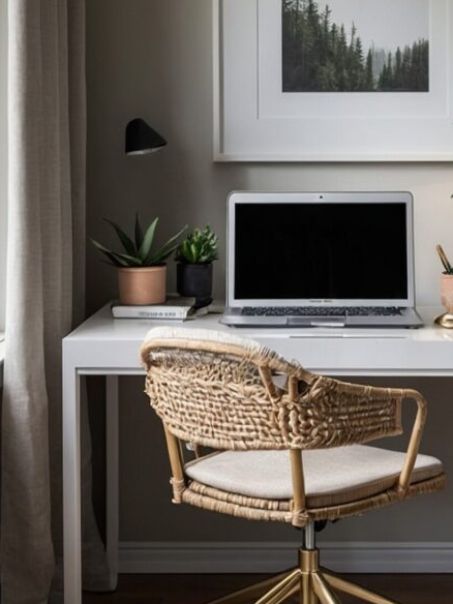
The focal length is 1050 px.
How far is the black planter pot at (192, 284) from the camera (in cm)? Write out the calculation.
Edges: (197, 263), (197, 308)
Actual size ~ 12.2 cm
Size in pixels = 308 - 263 = 45 px
Distance = focal length * actual size / size in pixels = 1050 * 12.2 / 45 = 284.7 cm
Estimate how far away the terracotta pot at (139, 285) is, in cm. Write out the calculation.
Edges: (118, 285), (166, 285)
Actual size ~ 12.9 cm
Size in pixels = 166 - 118 = 48 px
Distance = focal length * actual size / size in pixels = 1050 * 12.9 / 48 = 282.2 cm
